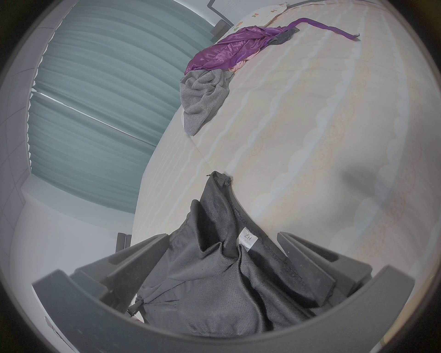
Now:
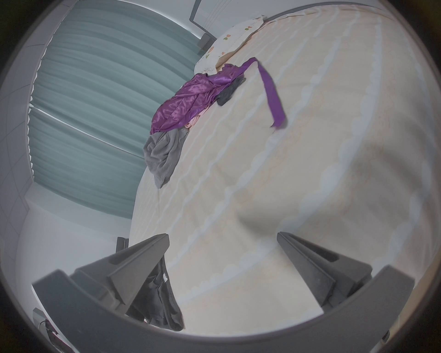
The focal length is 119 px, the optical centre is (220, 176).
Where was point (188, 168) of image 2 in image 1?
[259, 81]
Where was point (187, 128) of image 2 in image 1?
[232, 71]
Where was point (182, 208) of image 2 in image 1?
[270, 106]
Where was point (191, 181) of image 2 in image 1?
[277, 81]
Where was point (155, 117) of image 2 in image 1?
[195, 59]
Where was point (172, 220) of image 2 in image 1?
[248, 132]
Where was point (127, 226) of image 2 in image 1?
[129, 220]
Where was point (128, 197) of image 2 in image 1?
[131, 188]
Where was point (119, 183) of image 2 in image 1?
[122, 173]
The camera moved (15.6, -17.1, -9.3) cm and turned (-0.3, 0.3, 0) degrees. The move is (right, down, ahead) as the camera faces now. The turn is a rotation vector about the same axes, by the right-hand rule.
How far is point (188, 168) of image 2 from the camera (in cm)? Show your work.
In image 1: (259, 81)
Lens distortion: too large to triangulate
Depth by eye ≈ 28.6 cm
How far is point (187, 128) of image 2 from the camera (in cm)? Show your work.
In image 1: (232, 71)
Lens distortion: too large to triangulate
Depth by eye ≈ 40.8 cm
